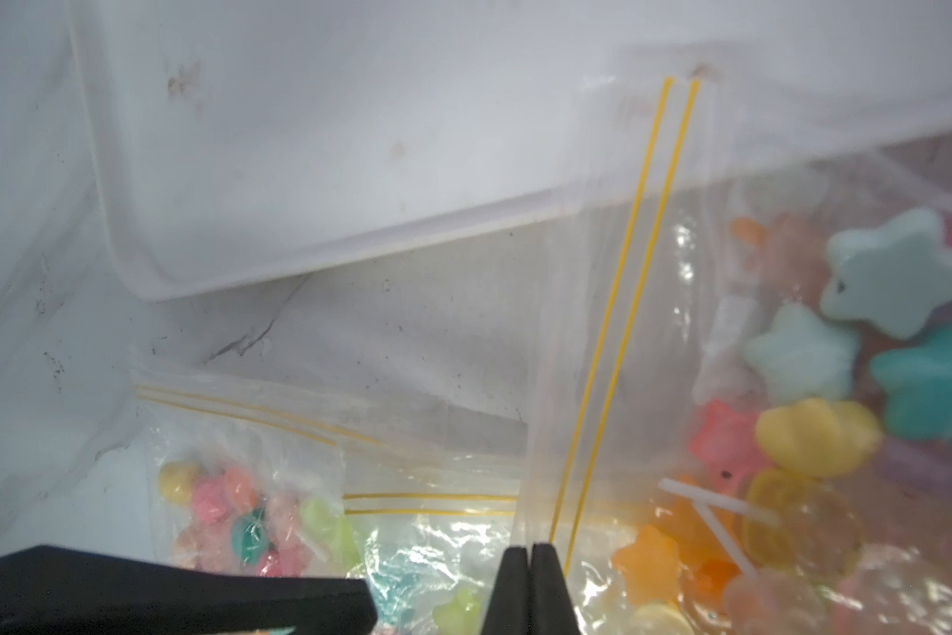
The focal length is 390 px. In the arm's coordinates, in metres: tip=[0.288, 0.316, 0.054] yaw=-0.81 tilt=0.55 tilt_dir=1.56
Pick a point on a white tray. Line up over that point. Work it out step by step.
White tray: at (308, 135)
Going straight down, the gripper lands at: (567, 511)
Offset right in the image: about -0.105 m
Offset up in the image: about 0.120 m
Image right, in the arm's axes = (cos(yaw), sin(yaw)) = (cos(-0.81), sin(-0.81)) = (0.689, -0.724)
Image up, in the arm's axes = (-sin(yaw), cos(yaw)) = (0.724, 0.689)
Move = offset right * image right + offset up * image up = -0.105 * (0.689, -0.724) + 0.120 * (0.724, 0.689) = (0.015, 0.159) m
Target = tip + move = (0.288, 0.316) + (0.015, 0.159) = (0.303, 0.475) m
Distance to move = sqrt(0.015^2 + 0.159^2) = 0.160 m
Lined up already (within 0.02 m)? 0.160 >= 0.02, so no
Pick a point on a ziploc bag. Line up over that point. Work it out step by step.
Ziploc bag: at (807, 491)
Going straight down, the gripper lands at: (567, 511)
Offset right in the image: about 0.060 m
Offset up in the image: about 0.021 m
Image right, in the arm's axes = (cos(yaw), sin(yaw)) = (cos(-0.81), sin(-0.81)) = (0.689, -0.724)
Image up, in the arm's axes = (-sin(yaw), cos(yaw)) = (0.724, 0.689)
Move = offset right * image right + offset up * image up = 0.060 * (0.689, -0.724) + 0.021 * (0.724, 0.689) = (0.057, -0.029) m
Target = tip + move = (0.288, 0.316) + (0.057, -0.029) = (0.345, 0.287) m
Distance to move = sqrt(0.057^2 + (-0.029)^2) = 0.064 m
Lined up already (within 0.02 m)? 0.064 >= 0.02, so no
